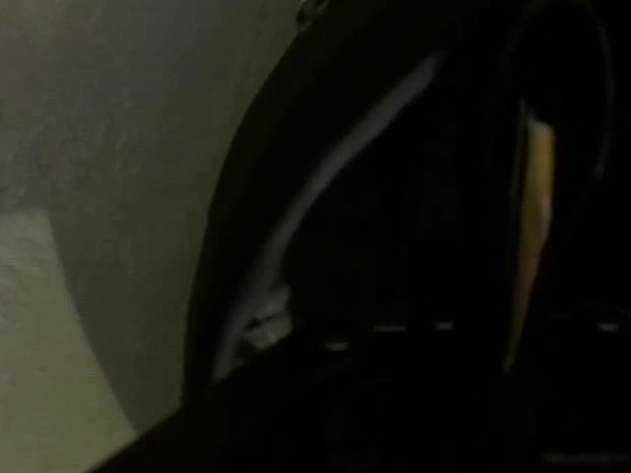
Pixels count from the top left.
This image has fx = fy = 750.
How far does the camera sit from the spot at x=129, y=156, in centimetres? 19.0 cm
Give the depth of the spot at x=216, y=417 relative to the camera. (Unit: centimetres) 10.1 cm
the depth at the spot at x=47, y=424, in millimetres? 171 mm
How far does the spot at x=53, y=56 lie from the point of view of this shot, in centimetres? 17.9 cm
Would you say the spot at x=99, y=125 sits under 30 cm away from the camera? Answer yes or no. yes
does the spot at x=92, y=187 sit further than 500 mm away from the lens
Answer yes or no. no
